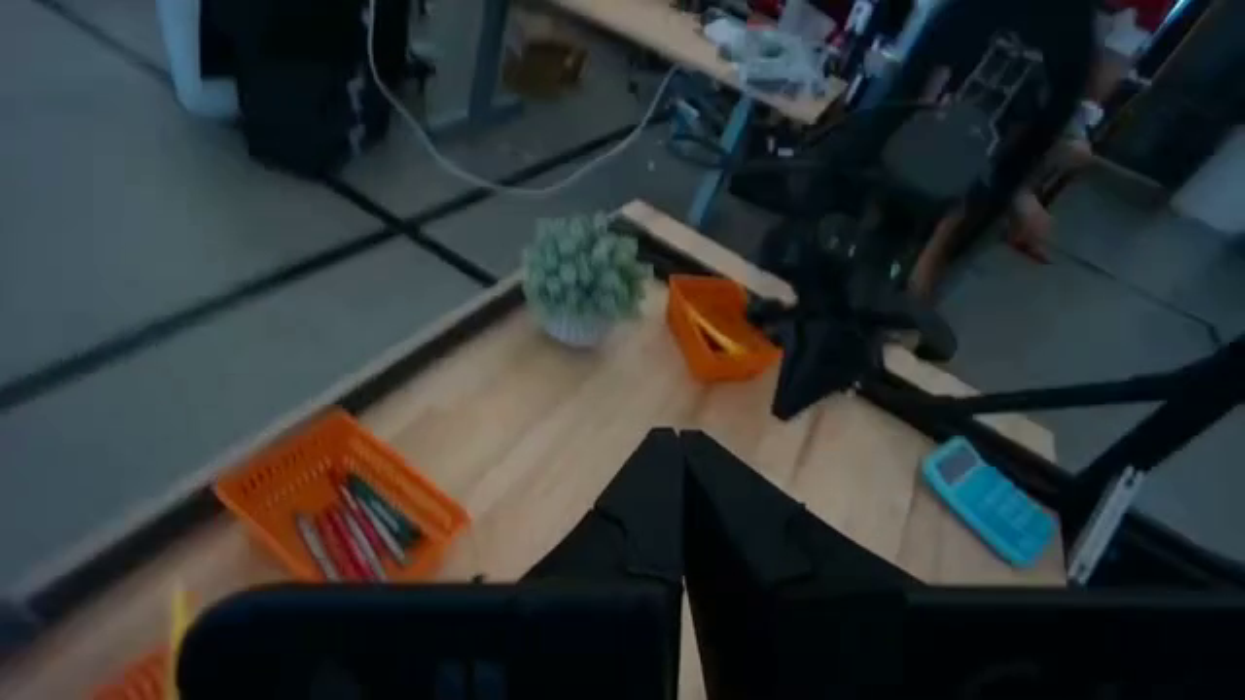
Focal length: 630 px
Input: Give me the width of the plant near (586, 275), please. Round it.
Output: about 0.14m
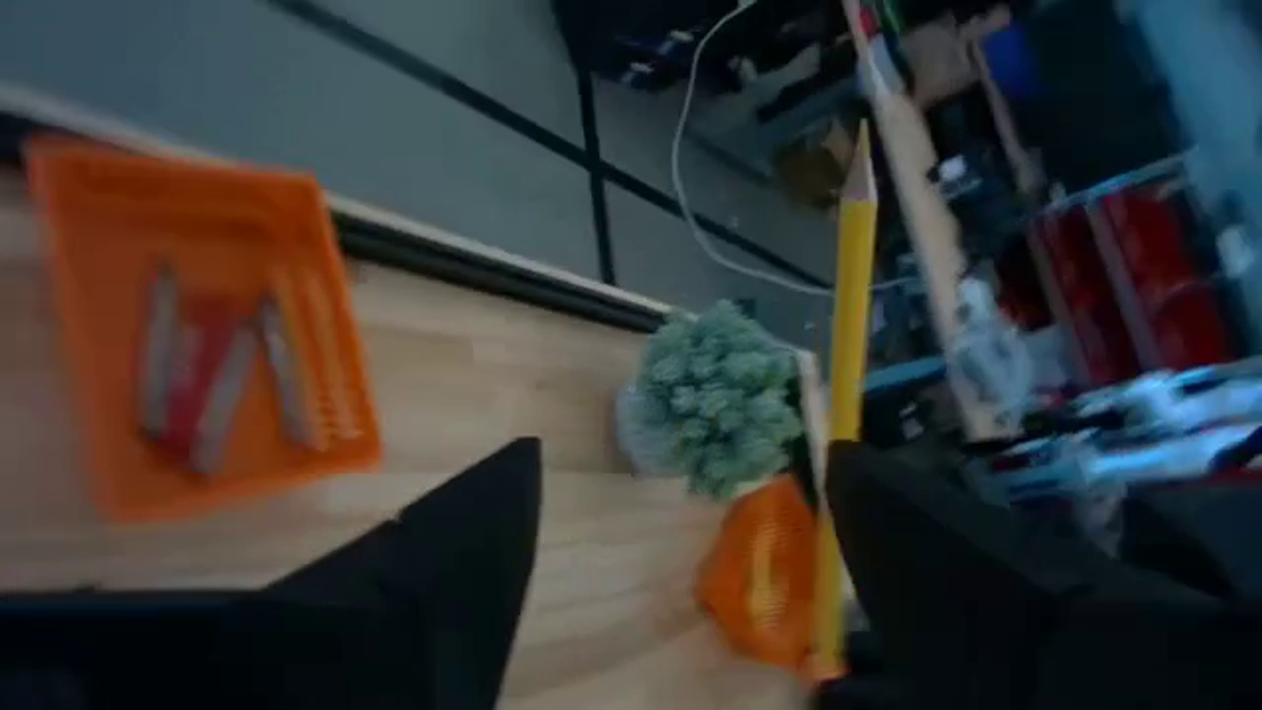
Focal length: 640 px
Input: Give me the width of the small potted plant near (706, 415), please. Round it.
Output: about 0.13m
